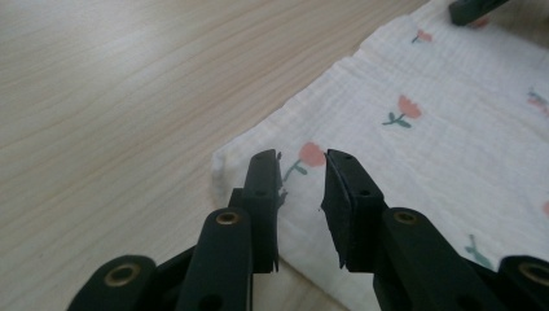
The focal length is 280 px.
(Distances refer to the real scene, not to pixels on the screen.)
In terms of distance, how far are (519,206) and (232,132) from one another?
0.16m

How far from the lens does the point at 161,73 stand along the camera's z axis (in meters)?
0.16

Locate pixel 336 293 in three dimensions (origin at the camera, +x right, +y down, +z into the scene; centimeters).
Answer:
(2.6, 5.8, 11.8)

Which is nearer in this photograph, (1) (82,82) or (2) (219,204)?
(2) (219,204)

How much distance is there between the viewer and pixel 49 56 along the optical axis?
0.16 m

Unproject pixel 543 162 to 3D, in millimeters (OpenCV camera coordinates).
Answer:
(165, 5, 170)

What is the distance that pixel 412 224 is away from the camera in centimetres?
6.6

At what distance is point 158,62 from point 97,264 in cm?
11.4

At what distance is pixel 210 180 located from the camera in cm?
13.4

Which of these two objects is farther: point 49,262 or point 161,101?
point 161,101

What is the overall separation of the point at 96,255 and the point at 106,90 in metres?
0.09

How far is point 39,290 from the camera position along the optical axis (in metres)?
0.10

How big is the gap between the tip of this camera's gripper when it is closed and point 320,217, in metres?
0.03

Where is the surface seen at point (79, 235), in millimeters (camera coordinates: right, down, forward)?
(-80, 33, 114)

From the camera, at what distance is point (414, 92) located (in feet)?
0.61

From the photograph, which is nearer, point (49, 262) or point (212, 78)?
point (49, 262)

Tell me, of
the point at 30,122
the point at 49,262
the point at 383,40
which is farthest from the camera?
the point at 383,40

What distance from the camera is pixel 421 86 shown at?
0.19 m

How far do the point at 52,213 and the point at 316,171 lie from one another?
12.0 cm

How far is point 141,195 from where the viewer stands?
0.414ft

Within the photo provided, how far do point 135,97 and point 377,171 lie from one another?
137 mm

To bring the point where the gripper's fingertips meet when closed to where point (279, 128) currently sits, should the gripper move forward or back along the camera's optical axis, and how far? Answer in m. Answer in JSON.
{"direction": "forward", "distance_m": 0.043}

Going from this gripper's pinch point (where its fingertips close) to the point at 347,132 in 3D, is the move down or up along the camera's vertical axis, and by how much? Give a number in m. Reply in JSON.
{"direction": "up", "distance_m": 0.019}

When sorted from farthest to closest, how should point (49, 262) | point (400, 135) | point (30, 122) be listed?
point (400, 135) > point (30, 122) > point (49, 262)

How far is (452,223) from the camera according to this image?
0.14m

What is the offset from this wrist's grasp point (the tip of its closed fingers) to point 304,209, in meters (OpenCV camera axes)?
(0.004, 0.018, 0.016)
